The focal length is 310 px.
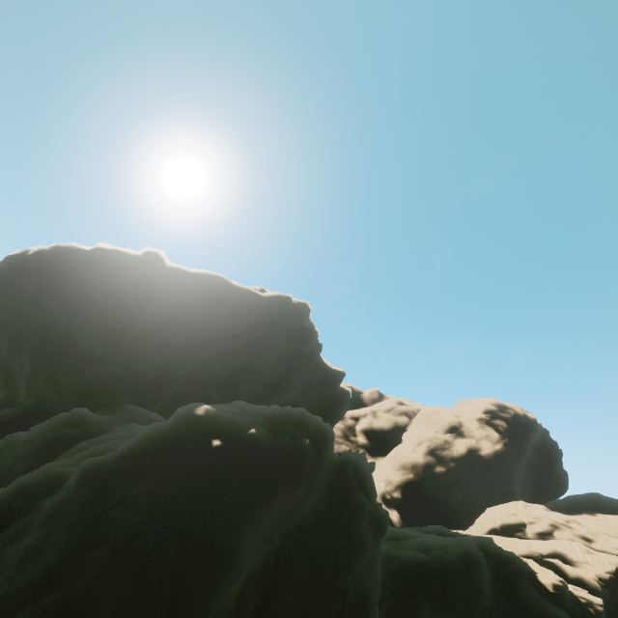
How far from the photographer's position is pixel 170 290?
34.2 m

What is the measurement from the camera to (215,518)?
1059 centimetres

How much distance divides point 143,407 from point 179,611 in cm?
2096

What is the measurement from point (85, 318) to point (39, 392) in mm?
6956

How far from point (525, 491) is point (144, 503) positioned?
92.2 metres

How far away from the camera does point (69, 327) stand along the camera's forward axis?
2786 centimetres

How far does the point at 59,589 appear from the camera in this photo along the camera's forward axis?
7.82m

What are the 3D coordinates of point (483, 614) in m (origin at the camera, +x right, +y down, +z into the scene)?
(9.19, 16.12, 16.30)

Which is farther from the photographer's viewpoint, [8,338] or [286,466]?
[8,338]

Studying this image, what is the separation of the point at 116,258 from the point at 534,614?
4307 cm

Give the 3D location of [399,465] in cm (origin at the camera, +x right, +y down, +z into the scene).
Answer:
(2106, 3659, 7206)

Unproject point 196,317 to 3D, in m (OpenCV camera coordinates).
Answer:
(-11.85, 0.86, 32.56)

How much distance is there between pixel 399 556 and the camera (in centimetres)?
1725

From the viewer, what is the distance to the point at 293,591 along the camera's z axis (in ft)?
40.3

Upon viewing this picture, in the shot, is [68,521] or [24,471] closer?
[68,521]

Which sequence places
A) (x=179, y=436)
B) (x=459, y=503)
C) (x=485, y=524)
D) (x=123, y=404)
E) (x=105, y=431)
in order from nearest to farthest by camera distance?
(x=179, y=436), (x=105, y=431), (x=123, y=404), (x=485, y=524), (x=459, y=503)

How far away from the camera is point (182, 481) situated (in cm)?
1102

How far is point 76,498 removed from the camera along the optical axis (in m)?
10.0

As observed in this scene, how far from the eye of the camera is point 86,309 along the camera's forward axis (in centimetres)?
2856

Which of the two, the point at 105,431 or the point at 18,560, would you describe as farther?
the point at 105,431

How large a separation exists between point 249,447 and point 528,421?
3577 inches

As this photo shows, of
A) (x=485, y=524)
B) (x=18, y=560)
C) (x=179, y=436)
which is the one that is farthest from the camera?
(x=485, y=524)

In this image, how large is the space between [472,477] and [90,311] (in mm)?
75954
